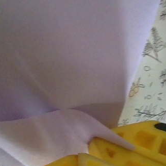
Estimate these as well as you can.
- hand-frame displacement to the lilac paper sheet seen at (42, 44): Left 1.6 cm, up 5.2 cm, forward 1.7 cm.
